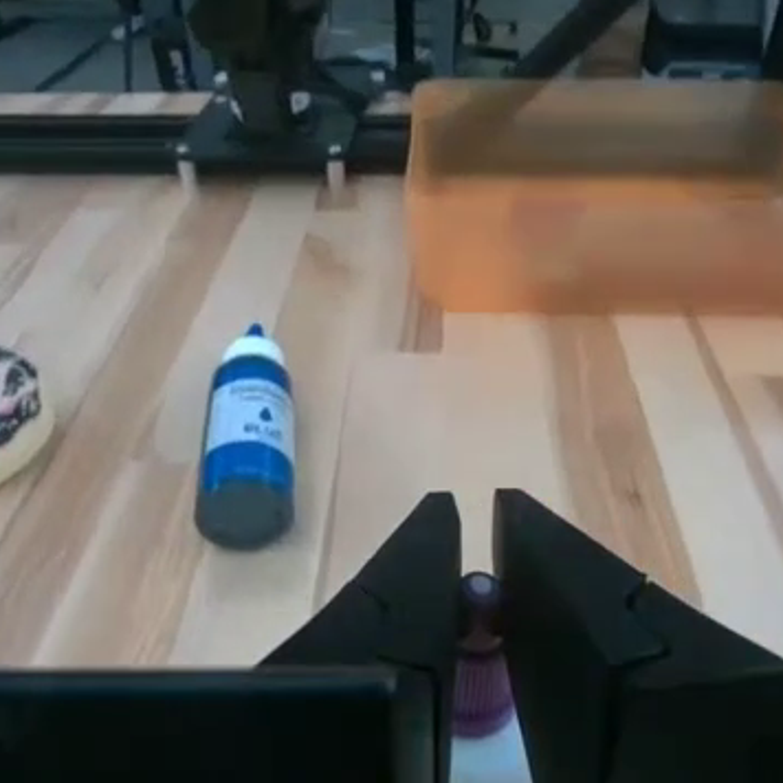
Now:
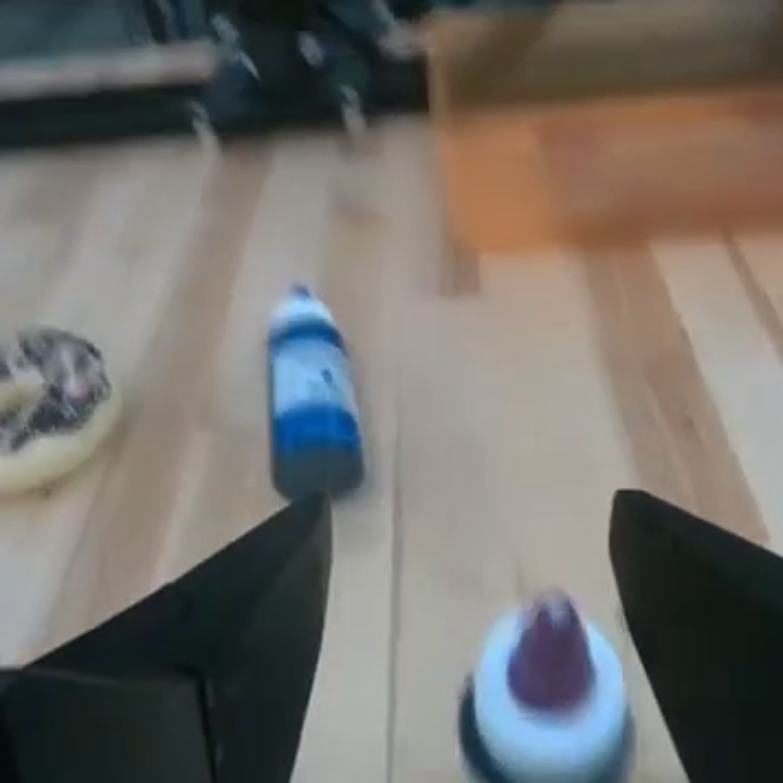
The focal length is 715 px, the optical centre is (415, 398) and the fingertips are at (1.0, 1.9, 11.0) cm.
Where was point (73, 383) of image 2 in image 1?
[0, 399]
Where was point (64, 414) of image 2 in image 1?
out of view
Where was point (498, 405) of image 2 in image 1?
[443, 461]
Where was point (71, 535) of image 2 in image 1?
out of view
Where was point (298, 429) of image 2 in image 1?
[226, 468]
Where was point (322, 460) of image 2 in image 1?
[247, 503]
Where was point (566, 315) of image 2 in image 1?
[523, 378]
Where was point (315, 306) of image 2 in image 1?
[267, 348]
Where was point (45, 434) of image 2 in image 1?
out of view
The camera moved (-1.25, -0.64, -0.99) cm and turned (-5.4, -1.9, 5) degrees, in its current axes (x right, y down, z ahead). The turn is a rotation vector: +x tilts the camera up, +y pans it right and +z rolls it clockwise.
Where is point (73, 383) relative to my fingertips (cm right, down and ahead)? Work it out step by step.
Match in image 1: (0, 399)
Lens distortion: small
Without the rotation = (0, 399) rotated by (5.4, 1.9, -5) degrees = (29, 367)
Disparity in x = 29 − 73 = -44 px
Pixels from centre = 29 − 415 = -386 px
Depth = (focal length × move right − pixels from centre × move ahead) / disparity = (715 × (-1.25) − (-386) × (-0.99)) / (-44) = (-893.75 − 382.14) / (-44) = -1275.89 / (-44) = 29.0 cm
Right of the camera = (x − centre x) × depth / focal length = (73 − 415) × 29.0 / 715 = -13.9 cm
Down from the camera = (y − centre y) × depth / focal length = (383 − 398) × 29.0 / 715 = -0.6 cm
From the fingertips = (right, down, depth) − fingertips = (-13.9, -0.6, 29.0) − (1.0, 1.9, 11.0) = (-14.9, -2.5, 18.0) cm
Would closing now pinch that exact spot? no
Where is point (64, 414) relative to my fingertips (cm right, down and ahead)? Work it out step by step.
Match in image 1: out of view, so can't triangulate
Depth by eye ≈ 28.7 cm
Right of the camera = (x − centre x) × depth / focal length = (64 − 415) × 28.7 / 715 = -14.1 cm
Down from the camera = (y − centre y) × depth / focal length = (414 − 398) × 28.7 / 715 = 0.6 cm
From the fingertips = (right, down, depth) − fingertips = (-14.1, 0.6, 28.7) − (1.0, 1.9, 11.0) = (-15.1, -1.3, 17.7) cm
Would closing now pinch that exact spot? no
